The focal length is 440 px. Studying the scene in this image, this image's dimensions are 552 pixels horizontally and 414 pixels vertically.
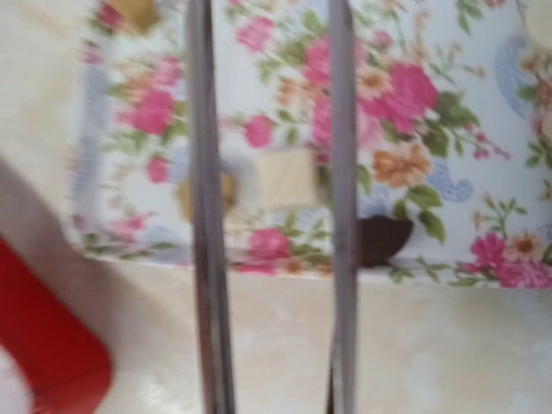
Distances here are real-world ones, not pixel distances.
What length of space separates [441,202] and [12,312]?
19.8 centimetres

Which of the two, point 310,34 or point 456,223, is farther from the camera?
point 310,34

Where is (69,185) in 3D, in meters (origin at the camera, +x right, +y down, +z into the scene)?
(-0.100, -0.011, 0.206)

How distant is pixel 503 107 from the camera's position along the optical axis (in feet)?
0.59

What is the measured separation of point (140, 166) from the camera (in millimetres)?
215

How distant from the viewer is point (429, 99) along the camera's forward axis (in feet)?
0.61

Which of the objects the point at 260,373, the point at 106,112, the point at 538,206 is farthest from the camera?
the point at 106,112

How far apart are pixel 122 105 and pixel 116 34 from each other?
0.136ft

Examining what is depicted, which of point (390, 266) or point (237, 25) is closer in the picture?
point (390, 266)

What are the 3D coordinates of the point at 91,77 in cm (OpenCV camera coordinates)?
(-9.4, -6.8, 21.6)

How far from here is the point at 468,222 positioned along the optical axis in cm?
17.9

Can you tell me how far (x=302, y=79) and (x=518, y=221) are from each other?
0.12 m

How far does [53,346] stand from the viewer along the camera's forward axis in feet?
0.60

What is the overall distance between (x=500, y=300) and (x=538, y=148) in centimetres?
6.9

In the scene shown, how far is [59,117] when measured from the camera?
0.23 meters

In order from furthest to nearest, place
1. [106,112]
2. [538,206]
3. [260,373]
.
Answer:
[106,112]
[260,373]
[538,206]

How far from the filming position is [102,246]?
0.21 meters

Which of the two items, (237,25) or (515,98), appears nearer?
(515,98)

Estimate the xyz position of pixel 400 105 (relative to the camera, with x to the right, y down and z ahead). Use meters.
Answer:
(0.057, -0.045, 0.189)

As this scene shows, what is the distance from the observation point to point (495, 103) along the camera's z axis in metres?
0.18

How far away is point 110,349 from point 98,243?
0.182ft

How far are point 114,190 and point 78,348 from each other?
8.0 centimetres

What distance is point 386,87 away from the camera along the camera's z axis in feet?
0.63
